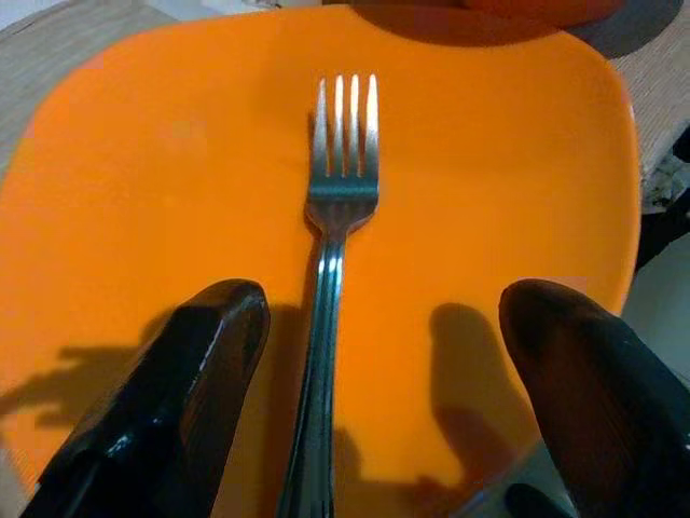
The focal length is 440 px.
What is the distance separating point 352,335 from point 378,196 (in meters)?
0.050

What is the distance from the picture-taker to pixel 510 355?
98mm

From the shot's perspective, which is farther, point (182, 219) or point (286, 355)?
point (182, 219)

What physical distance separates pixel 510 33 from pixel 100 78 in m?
0.169

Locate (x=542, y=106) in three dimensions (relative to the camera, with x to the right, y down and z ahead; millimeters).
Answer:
(69, -54, 156)

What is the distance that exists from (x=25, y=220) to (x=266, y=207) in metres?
0.082

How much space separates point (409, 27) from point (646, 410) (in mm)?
174

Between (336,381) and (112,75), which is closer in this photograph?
(336,381)

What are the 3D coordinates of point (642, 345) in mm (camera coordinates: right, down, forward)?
(46, 14, 68)

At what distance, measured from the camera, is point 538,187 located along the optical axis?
14.2 cm

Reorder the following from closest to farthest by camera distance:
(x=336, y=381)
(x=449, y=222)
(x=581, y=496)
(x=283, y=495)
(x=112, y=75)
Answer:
(x=581, y=496) < (x=283, y=495) < (x=336, y=381) < (x=449, y=222) < (x=112, y=75)

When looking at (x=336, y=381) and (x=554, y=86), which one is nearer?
(x=336, y=381)

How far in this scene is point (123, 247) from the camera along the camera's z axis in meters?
0.146

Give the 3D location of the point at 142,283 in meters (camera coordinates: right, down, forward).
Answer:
(-0.065, 0.008, 0.139)

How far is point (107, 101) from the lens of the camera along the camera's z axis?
17.9 cm

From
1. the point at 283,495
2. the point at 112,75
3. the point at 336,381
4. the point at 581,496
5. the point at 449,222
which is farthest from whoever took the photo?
the point at 112,75

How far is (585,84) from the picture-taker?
0.152m

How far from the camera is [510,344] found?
0.097m

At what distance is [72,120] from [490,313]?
0.173 metres

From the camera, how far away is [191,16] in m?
0.243

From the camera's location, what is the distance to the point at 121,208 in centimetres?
15.5

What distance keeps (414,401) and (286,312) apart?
0.044 metres

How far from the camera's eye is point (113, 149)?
16.8cm
